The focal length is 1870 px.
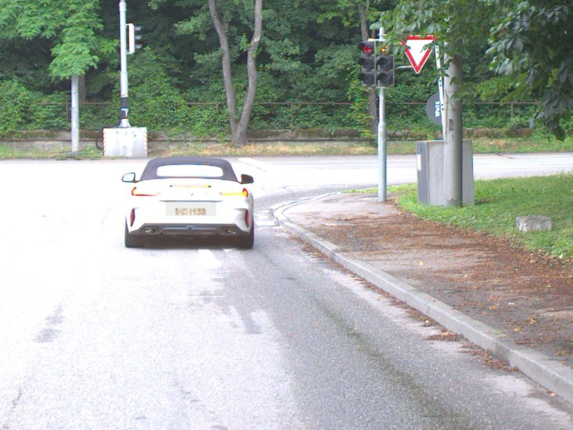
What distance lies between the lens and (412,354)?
13.9 metres

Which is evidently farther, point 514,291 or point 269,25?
point 269,25

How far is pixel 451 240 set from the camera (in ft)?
85.9

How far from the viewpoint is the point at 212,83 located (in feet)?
215

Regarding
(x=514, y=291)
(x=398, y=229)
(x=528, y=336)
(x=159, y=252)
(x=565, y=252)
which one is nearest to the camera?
(x=528, y=336)

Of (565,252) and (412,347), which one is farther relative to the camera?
(565,252)

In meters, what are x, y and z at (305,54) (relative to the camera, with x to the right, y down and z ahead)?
(0.62, -5.29, 61.84)

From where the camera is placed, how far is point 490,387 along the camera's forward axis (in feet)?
38.9

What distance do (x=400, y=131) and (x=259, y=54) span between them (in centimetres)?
842

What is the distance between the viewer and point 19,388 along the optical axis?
11816 mm

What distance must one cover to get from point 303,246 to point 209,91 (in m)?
37.0

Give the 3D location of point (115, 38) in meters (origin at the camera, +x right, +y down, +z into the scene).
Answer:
(-5.72, -5.87, 62.21)

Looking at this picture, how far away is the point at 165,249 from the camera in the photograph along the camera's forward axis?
26815mm

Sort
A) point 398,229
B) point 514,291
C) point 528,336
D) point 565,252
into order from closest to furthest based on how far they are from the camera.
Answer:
point 528,336 < point 514,291 < point 565,252 < point 398,229

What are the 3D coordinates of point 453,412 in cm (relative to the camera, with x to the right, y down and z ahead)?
(96, 114, 1085)

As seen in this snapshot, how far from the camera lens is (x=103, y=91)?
63.7m

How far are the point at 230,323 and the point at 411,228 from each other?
551 inches

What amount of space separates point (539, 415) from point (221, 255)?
14999 mm

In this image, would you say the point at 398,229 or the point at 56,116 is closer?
the point at 398,229

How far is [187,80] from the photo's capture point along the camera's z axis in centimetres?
6404

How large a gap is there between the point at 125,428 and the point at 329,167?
42.5 meters

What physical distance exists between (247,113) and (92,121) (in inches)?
203

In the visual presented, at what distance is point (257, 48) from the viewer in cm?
6128
